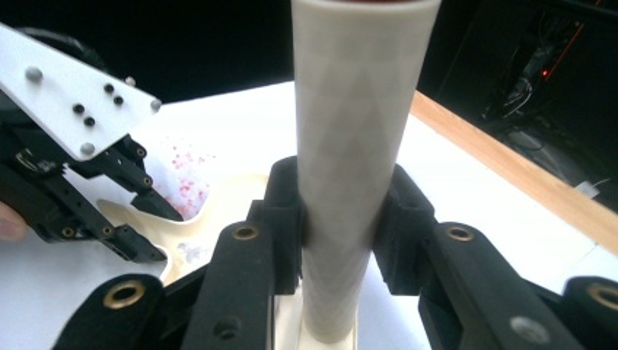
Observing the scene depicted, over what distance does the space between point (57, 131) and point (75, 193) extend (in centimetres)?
6.7

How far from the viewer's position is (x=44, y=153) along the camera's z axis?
164 millimetres

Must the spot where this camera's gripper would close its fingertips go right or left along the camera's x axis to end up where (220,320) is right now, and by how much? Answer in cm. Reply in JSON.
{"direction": "left", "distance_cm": 2.2}

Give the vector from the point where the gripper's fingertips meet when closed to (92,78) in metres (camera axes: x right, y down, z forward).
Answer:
(-0.115, -0.054, 0.043)

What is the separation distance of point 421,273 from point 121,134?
161 mm

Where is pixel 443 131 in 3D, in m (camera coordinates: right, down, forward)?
(0.192, -0.061, 0.449)

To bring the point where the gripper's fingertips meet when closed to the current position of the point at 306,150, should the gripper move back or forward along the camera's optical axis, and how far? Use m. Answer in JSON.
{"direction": "back", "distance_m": 0.038}

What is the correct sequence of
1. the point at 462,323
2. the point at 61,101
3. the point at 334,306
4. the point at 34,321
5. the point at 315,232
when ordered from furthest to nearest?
the point at 34,321, the point at 61,101, the point at 334,306, the point at 315,232, the point at 462,323

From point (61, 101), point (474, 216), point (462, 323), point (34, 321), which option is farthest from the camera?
point (474, 216)

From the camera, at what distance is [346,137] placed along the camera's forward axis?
0.067m

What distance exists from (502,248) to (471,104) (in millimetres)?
1357

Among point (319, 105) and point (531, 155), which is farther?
point (531, 155)

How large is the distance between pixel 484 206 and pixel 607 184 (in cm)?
152.6

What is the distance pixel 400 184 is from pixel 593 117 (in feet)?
6.169

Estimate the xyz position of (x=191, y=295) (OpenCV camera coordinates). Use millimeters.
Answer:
(-26, 26, 69)

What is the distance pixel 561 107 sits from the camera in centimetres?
158.8

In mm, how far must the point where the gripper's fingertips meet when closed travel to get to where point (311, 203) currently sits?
31

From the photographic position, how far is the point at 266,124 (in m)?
0.395

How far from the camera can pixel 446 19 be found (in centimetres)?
124.3

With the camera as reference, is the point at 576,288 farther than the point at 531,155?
No

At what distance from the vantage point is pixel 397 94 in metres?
0.062

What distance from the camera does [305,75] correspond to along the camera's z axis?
0.063 m

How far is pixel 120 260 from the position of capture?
0.785ft

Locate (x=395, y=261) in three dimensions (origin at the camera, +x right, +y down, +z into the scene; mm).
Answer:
(22, 22, 81)

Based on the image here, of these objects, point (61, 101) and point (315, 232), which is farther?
point (61, 101)

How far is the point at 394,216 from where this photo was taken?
7.9 cm

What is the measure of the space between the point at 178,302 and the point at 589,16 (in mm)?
1133
